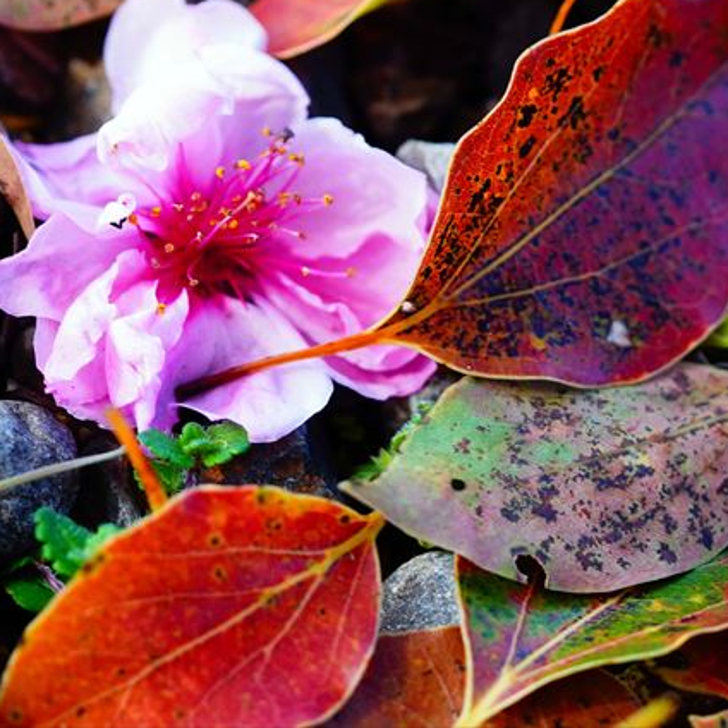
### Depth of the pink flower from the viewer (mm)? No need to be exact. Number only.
181

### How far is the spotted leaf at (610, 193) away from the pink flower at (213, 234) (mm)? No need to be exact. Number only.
37

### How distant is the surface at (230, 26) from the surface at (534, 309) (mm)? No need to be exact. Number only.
42

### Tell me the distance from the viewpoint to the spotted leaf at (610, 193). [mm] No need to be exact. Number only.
180

